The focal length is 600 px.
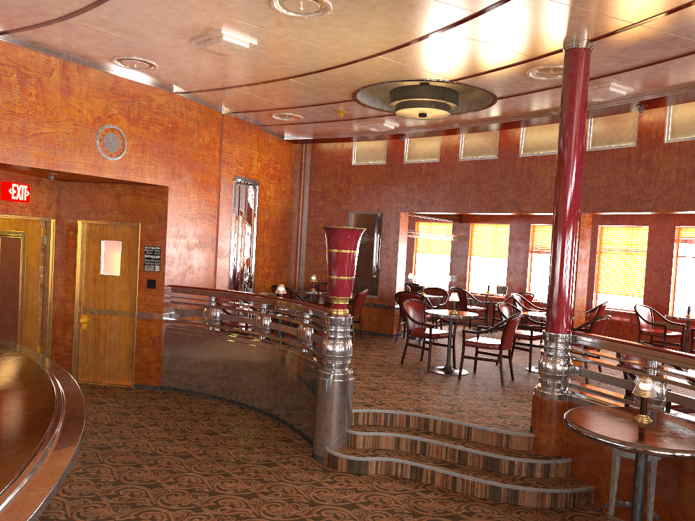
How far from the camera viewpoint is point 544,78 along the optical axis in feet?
19.3

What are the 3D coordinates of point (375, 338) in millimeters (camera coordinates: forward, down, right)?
(9691, 1117, 454)

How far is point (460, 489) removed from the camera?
4684mm

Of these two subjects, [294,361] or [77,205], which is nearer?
[294,361]

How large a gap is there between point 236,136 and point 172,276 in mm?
2280

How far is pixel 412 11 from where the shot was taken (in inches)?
173

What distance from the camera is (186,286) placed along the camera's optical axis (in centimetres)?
720

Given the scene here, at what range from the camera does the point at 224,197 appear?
826 centimetres

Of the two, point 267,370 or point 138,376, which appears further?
point 138,376

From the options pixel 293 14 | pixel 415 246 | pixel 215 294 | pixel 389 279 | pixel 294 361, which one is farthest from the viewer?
pixel 415 246

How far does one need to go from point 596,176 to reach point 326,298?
15.4 ft

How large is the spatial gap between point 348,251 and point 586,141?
4.28 m

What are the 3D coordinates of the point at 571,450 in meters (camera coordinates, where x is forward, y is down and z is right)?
(4.80, 1.45, 1.78)

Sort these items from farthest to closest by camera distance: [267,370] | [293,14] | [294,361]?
1. [267,370]
2. [294,361]
3. [293,14]

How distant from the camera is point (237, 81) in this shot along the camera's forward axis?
21.8ft

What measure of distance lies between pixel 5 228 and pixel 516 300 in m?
7.47

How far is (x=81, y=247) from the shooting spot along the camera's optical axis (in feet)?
24.1

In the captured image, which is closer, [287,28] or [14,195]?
[287,28]

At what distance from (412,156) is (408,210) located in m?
0.87

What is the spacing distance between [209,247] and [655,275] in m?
7.00

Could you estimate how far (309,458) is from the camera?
5227 mm

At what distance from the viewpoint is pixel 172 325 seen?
23.9ft

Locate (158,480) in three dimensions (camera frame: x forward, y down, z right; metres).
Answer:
(4.59, 1.62, -1.44)
